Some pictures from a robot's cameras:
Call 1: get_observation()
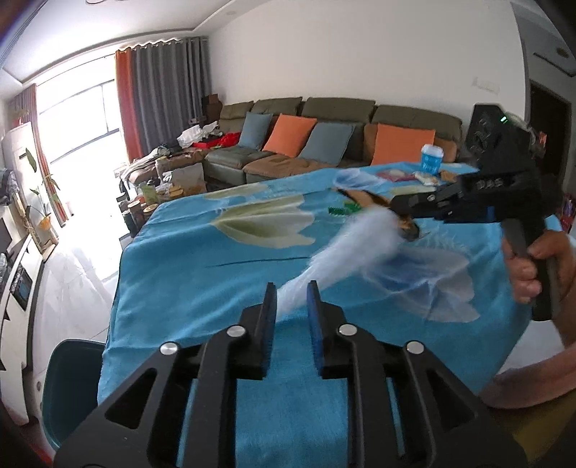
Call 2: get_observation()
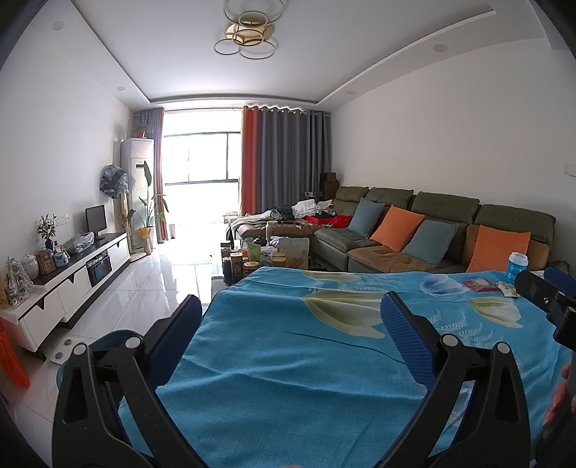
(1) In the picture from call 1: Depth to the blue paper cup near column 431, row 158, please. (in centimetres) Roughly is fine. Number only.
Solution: 43
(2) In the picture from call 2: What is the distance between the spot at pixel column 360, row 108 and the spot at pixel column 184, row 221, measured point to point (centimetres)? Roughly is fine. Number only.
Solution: 347
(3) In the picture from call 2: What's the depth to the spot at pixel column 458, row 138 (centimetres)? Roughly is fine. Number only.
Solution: 142
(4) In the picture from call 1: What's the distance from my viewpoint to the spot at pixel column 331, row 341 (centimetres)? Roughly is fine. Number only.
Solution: 7
